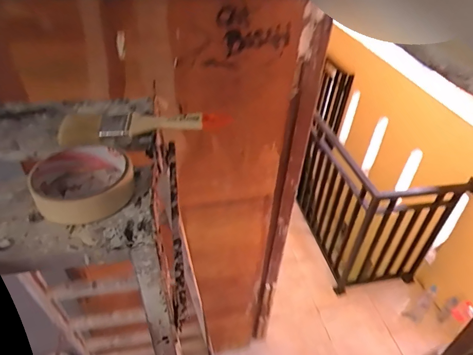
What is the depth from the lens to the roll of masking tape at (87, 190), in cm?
32.5
